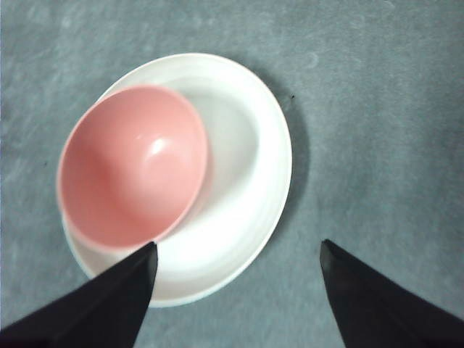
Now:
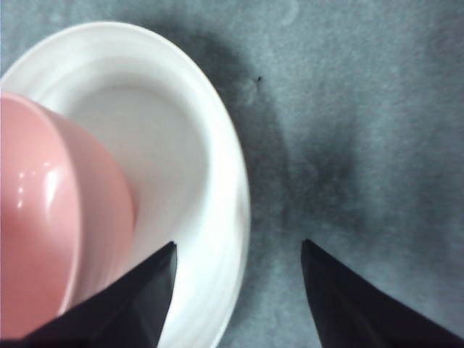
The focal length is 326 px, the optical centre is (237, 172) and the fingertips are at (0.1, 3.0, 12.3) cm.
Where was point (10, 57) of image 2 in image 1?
[106, 70]
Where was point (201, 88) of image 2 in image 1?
[260, 95]
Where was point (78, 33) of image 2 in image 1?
[179, 58]
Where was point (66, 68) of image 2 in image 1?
[162, 79]
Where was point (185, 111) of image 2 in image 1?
[243, 112]
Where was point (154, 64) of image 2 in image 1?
[225, 82]
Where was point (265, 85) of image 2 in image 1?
[296, 100]
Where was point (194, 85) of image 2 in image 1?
[254, 94]
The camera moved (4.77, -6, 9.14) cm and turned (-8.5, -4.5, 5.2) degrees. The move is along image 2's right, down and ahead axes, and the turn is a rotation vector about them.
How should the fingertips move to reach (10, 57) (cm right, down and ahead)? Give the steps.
In image 1: (106, 70)
Lens distortion: small
Corrected for the turn = (106, 70) rotated by (8.5, 4.5, -5.2) degrees = (117, 30)
Parallax in x = 117 − 10 = 107 px
Pixels from centre = 117 − 237 = -120 px
Depth = (focal length × move right − pixels from centre × move ahead) ÷ parallax = (326 × 4.77 − (-120) × 9.14) ÷ 107 = (1555.02 − (-1096.8)) ÷ 107 = 2651.82 ÷ 107 = 24.8 cm
Right of the camera = (x − centre x) × depth ÷ focal length = (10 − 237) × 24.8 ÷ 326 = -17.3 cm
Down from the camera = (y − centre y) × depth ÷ focal length = (57 − 172) × 24.8 ÷ 326 = -8.7 cm
Offset = (right, down, depth) − fingertips = (-17.3, -8.7, 24.8) − (0.1, 3.0, 12.3) = (-17.4, -11.7, 12.5) cm
Between the fingers? no
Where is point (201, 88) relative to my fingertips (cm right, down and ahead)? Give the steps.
In image 1: (260, 95)
Lens distortion: small
Corrected for the turn = (260, 95) rotated by (8.5, 4.5, -5.2) degrees = (278, 38)
Parallax in x = 278 − 201 = 77 px
Pixels from centre = 278 − 237 = 41 px
Depth = (focal length × move right − pixels from centre × move ahead) ÷ parallax = (326 × 4.77 − 41 × 9.14) ÷ 77 = (1555.02 − 374.74) ÷ 77 = 1180.28 ÷ 77 = 15.3 cm
Right of the camera = (x − centre x) × depth ÷ focal length = (201 − 237) × 15.3 ÷ 326 = -1.7 cm
Down from the camera = (y − centre y) × depth ÷ focal length = (88 − 172) × 15.3 ÷ 326 = -3.9 cm
Offset = (right, down, depth) − fingertips = (-1.7, -3.9, 15.3) − (0.1, 3.0, 12.3) = (-1.8, -6.9, 3.0) cm
Between the fingers? no
